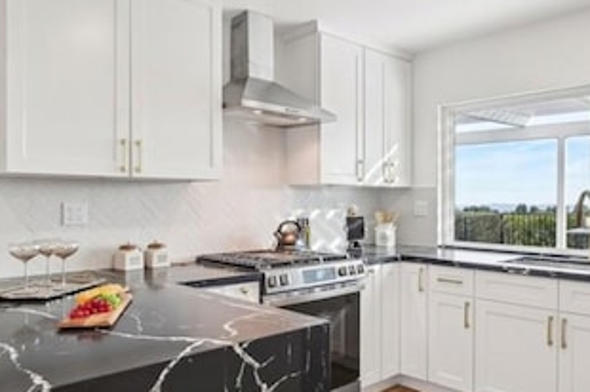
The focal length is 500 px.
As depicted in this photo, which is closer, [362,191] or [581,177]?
[581,177]

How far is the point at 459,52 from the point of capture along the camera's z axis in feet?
12.1

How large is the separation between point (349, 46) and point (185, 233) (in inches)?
66.9

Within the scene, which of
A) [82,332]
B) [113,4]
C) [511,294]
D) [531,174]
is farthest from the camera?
[531,174]

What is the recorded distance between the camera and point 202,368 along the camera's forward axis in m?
1.09

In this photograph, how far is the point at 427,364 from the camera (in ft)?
10.4

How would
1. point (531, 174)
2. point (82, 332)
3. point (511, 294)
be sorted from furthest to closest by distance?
point (531, 174) > point (511, 294) > point (82, 332)

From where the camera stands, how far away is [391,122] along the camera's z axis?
3.79 m

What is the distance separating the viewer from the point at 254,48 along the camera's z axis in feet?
10.1

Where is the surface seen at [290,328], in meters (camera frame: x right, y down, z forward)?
(-0.01, 0.34, 1.28)

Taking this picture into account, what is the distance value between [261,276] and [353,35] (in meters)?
1.89

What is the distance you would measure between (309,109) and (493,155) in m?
1.51

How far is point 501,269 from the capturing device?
2829 millimetres

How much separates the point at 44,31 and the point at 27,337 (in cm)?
142

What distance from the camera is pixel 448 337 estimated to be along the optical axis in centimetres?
308

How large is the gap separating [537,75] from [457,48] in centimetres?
63

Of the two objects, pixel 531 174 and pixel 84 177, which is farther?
pixel 531 174

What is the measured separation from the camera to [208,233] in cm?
307

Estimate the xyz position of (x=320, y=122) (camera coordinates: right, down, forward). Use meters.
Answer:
(0.16, -0.47, 3.31)

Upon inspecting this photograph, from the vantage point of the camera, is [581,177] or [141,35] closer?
[141,35]

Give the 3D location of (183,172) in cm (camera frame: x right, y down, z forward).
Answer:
(-57, -12, 257)

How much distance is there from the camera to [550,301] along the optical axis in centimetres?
267

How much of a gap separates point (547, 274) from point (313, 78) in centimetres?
181
